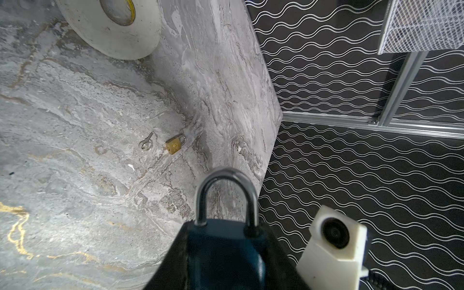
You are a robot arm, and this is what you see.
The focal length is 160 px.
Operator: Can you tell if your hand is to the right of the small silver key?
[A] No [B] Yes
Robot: B
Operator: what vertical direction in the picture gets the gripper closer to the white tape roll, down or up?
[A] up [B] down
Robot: A
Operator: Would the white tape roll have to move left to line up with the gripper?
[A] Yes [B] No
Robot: B
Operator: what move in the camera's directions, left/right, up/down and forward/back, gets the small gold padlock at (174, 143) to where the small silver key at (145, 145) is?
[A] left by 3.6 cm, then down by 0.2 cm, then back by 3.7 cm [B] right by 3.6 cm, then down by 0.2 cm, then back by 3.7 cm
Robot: A
